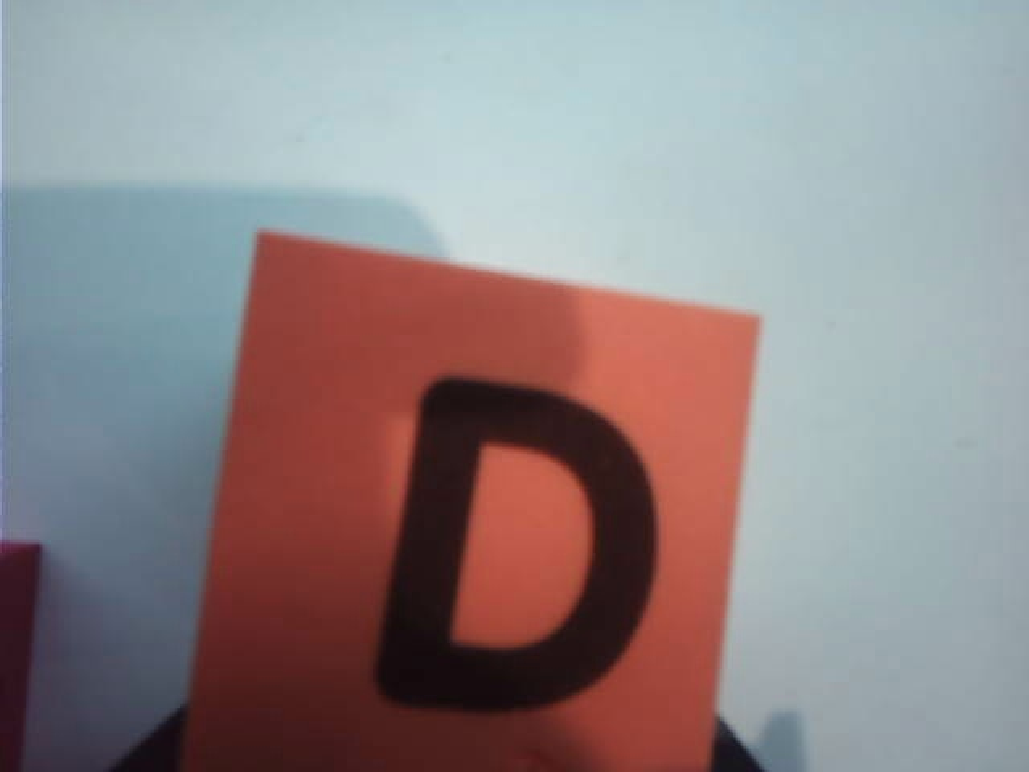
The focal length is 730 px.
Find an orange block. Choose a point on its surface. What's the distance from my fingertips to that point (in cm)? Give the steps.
Where the fingertips would meet: at (457, 680), depth ≈ 9.5 cm
Orange block: at (473, 546), depth ≈ 6.8 cm
Forward = object depth - fingertip depth = 6.8 - 9.5 = -2.7 cm
Right of the fingertips ≈ 0.4 cm
Down from the fingertips ≈ -2.3 cm
Total distance = √(forward² + right² + down²) = √((-2.7)² + 0.4² + (-2.3)²) = 3.6 cm
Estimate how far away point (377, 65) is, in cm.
11.9
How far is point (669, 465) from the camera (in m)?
0.07
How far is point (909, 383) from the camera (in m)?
0.14
